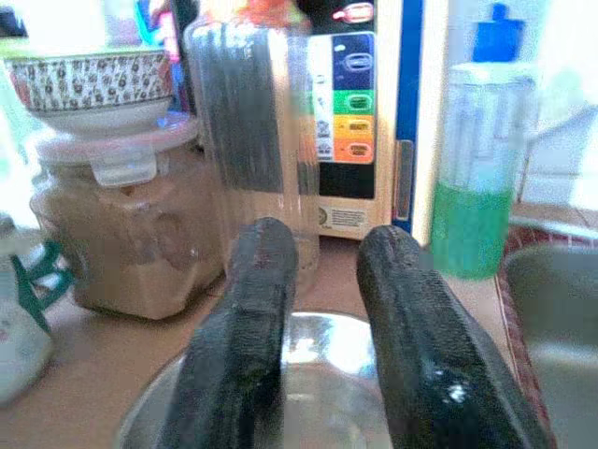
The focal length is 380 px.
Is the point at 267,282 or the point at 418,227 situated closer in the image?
the point at 267,282

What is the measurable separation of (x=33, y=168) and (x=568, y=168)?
20.55 inches

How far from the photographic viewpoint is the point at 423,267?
7.8 cm

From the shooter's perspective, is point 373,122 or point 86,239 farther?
point 373,122

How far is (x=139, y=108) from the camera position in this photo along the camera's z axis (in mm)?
243

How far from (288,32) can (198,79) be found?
0.219 feet

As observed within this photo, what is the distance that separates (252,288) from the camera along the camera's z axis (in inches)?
2.75

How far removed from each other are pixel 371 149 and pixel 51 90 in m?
0.223

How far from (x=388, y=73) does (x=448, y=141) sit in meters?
0.069

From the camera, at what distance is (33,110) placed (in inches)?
9.00

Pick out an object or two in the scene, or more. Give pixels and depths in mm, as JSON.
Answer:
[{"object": "brown-filled jar", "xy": [131, 235], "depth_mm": 249}]

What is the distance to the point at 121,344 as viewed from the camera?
27.6 centimetres

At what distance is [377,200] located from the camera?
325 mm

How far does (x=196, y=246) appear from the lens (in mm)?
287

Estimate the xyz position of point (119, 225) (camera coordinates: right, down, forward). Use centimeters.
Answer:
(-12.0, 0.1, 24.6)

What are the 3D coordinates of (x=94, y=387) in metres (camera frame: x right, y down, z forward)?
(-0.135, 0.106, 0.243)

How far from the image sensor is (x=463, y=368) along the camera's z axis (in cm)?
5.7

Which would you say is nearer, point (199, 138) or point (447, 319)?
point (447, 319)
